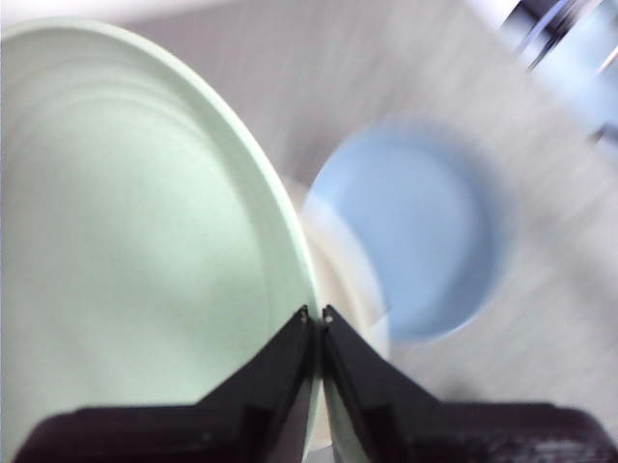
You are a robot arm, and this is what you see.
the green plate at pixel (136, 242) range from camera (centimetres) = 17
the blue plate at pixel (415, 232) range from camera (centimetres) = 42
point (488, 285) range from camera (centimetres) = 38
point (603, 229) range from camera (centimetres) = 66
